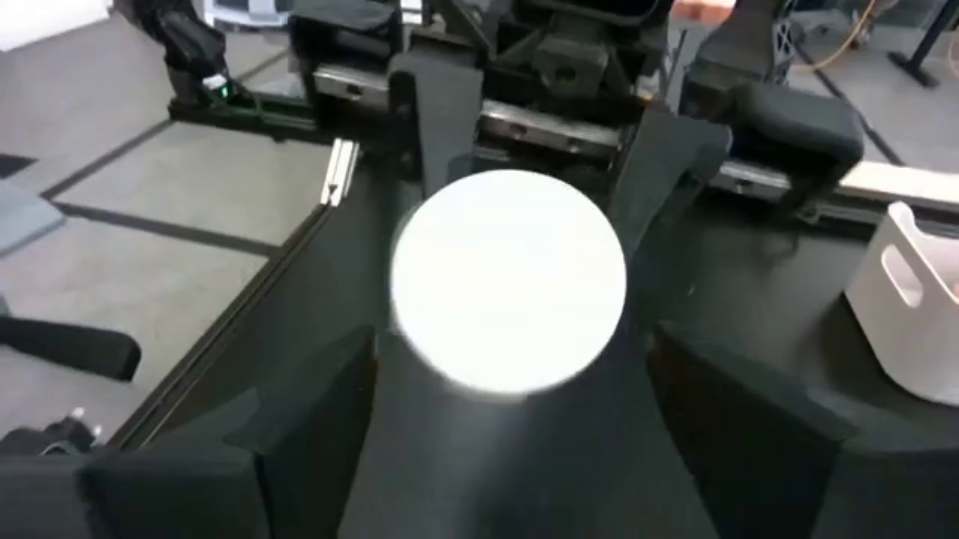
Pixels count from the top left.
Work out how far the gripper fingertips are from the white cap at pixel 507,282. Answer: Something like 0.027 m.
